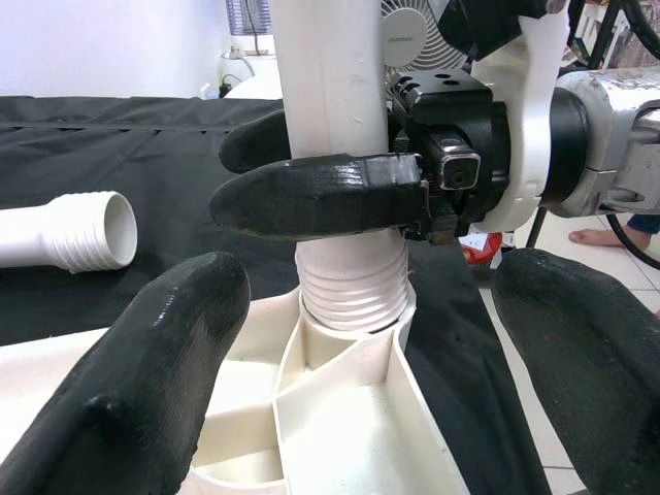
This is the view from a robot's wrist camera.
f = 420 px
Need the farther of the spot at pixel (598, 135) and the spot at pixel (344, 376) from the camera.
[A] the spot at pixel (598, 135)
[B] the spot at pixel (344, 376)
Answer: [B] the spot at pixel (344, 376)
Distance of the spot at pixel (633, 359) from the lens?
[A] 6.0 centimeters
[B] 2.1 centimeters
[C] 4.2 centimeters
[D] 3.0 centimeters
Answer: [A] 6.0 centimeters
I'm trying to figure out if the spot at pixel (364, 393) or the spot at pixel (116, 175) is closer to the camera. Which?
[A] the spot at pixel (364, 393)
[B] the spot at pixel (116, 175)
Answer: [A] the spot at pixel (364, 393)
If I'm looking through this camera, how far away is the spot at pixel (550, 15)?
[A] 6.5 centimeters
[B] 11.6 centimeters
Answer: [B] 11.6 centimeters
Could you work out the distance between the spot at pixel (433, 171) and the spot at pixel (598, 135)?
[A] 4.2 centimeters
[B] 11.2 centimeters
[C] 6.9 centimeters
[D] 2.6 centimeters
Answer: [C] 6.9 centimeters
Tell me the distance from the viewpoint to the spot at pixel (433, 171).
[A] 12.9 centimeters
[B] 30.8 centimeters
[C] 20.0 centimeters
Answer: [A] 12.9 centimeters
